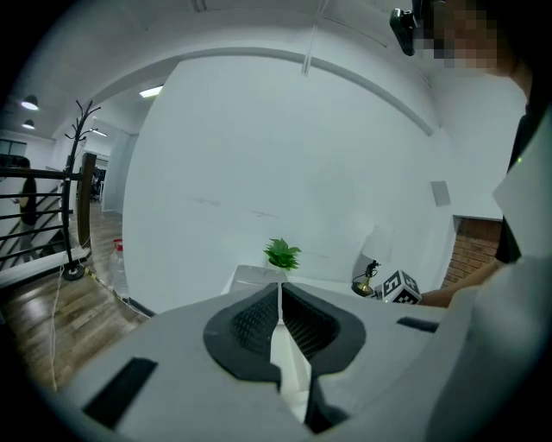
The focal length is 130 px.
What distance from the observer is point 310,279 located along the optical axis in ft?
2.25

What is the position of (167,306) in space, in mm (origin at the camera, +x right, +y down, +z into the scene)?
(-797, 628, 675)

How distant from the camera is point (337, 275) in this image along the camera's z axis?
707mm

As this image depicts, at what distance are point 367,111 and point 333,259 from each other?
1.00 meters

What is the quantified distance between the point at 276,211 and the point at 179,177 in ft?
1.90

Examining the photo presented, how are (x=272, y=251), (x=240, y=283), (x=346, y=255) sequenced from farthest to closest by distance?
1. (x=346, y=255)
2. (x=272, y=251)
3. (x=240, y=283)

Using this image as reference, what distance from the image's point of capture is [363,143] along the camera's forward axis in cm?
64.0

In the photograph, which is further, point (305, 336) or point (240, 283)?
point (240, 283)

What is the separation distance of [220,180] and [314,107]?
26.90 inches

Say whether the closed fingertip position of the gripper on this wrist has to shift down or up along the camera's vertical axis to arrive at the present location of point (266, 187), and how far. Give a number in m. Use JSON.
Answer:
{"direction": "up", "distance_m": 0.215}

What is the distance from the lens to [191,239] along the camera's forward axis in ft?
2.12

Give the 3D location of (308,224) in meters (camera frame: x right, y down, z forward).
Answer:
(0.161, 0.027, 0.670)

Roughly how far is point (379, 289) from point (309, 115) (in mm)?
849

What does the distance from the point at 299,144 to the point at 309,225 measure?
0.43m

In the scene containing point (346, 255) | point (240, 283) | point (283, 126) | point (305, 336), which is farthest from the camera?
point (346, 255)

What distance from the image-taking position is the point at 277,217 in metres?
0.66

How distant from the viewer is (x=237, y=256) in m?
0.67

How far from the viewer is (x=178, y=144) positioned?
1.941ft

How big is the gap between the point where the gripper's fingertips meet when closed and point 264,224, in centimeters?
55.5

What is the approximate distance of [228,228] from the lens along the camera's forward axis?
25.66 inches

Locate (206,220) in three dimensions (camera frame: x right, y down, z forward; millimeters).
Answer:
(-377, 4, 643)

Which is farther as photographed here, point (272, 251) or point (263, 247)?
point (263, 247)

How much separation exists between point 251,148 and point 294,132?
245 millimetres

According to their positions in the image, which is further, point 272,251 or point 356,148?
point 356,148

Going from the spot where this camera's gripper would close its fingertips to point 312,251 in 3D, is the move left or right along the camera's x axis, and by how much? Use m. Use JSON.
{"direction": "right", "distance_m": 0.183}

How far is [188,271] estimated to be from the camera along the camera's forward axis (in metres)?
0.66

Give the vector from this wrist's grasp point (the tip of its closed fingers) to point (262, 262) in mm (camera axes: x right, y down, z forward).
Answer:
(-88, 173, 565)
